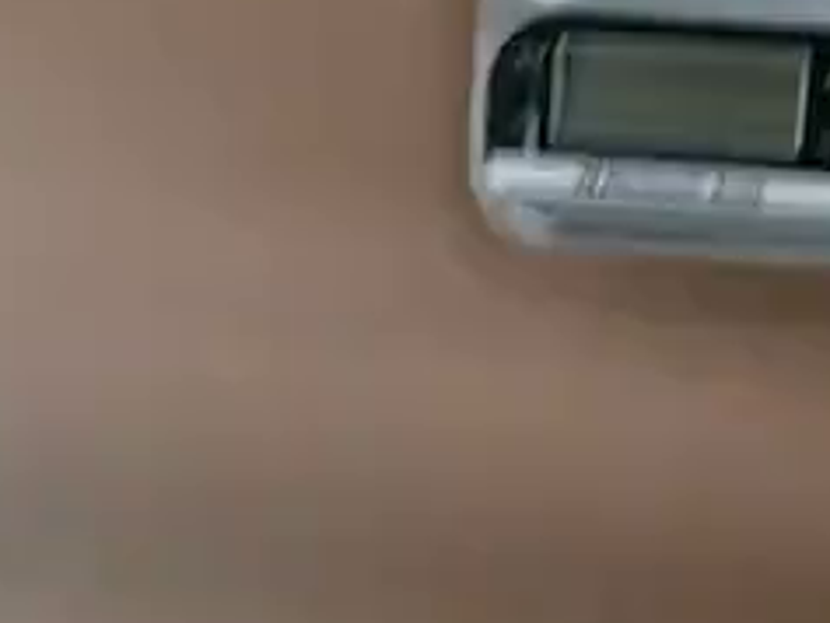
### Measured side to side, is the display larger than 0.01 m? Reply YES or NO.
YES

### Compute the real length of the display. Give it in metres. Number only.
0.054

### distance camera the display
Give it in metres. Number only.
0.296

